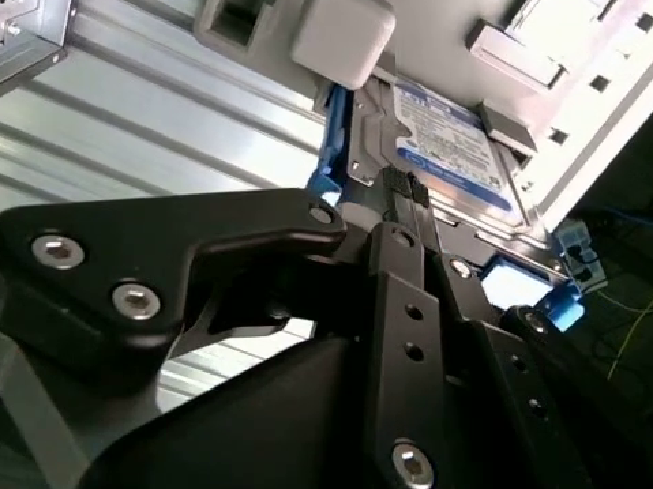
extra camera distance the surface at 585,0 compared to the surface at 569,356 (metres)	0.164
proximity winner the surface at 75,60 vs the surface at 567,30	surface at 567,30
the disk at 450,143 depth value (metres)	0.259
